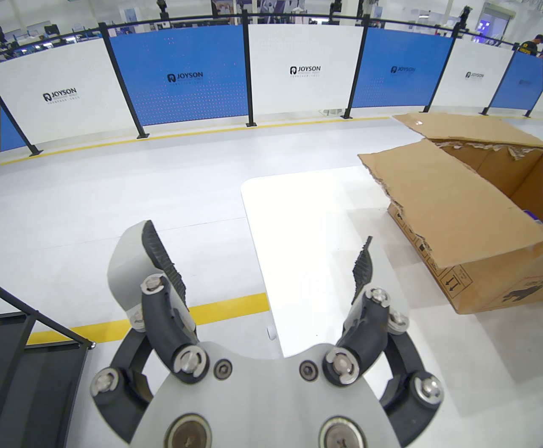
Give me the range from the camera to the surface at (135,146).
A) 9.61 m
B) 3.74 m
C) 5.99 m
D) 2.33 m
Answer: D
From where this photo was taken, how far away is the surface at (309,101)?
A) 2.71 m
B) 0.46 m
C) 1.50 m
D) 0.83 m
Answer: A
the depth at the surface at (85,411)?
A) 0.69 m
B) 0.43 m
Answer: A
Estimate how far from the lens the surface at (311,163) is.
A) 3.77 m
B) 1.99 m
Answer: B
Need to know if the surface at (359,13) is further from the camera than the surface at (180,213).
A) Yes
B) No
Answer: A
